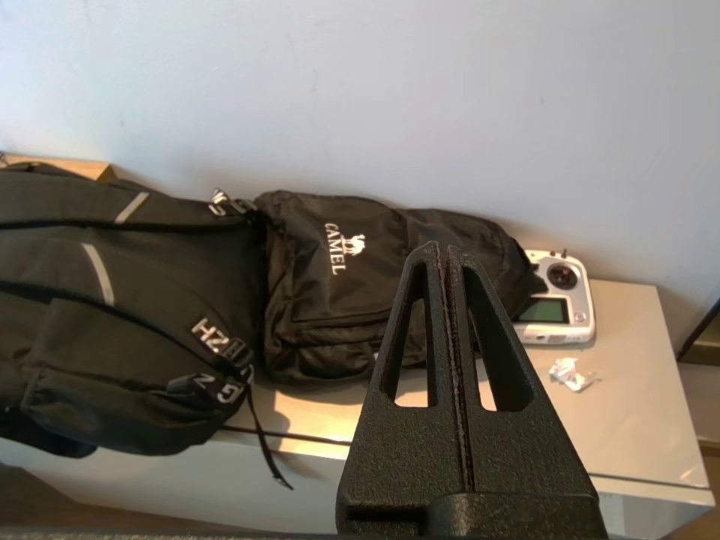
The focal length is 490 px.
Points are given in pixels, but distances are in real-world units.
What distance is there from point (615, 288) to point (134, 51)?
2.554 ft

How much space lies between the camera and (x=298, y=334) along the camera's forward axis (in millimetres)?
635

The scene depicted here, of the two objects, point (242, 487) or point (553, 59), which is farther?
point (242, 487)

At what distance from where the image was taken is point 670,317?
832 mm

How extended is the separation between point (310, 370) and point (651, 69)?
0.55 metres

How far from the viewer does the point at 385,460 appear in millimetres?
74

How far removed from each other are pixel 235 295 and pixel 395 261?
0.21m

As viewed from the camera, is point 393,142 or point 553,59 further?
point 393,142

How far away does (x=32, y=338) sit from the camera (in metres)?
0.50

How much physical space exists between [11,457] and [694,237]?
113.6 centimetres

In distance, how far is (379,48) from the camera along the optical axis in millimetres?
577

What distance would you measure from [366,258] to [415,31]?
28.4 cm

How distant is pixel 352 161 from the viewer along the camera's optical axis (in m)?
0.71

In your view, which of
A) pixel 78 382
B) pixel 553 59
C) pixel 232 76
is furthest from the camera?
pixel 232 76

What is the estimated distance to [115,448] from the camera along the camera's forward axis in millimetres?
527

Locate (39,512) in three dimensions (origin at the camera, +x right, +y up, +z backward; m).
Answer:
(-0.675, -0.514, -1.076)

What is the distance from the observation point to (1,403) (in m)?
0.48

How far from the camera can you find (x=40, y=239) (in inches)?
20.85

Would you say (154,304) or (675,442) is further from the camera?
(675,442)

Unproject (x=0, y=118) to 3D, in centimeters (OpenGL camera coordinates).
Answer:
(-53.3, 22.5, -77.3)

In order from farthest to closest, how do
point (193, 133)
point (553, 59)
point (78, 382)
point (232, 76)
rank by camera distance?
point (193, 133)
point (232, 76)
point (553, 59)
point (78, 382)

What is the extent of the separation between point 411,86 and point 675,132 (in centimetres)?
33.8

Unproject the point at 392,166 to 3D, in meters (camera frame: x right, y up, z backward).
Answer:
(0.048, 0.148, -0.700)
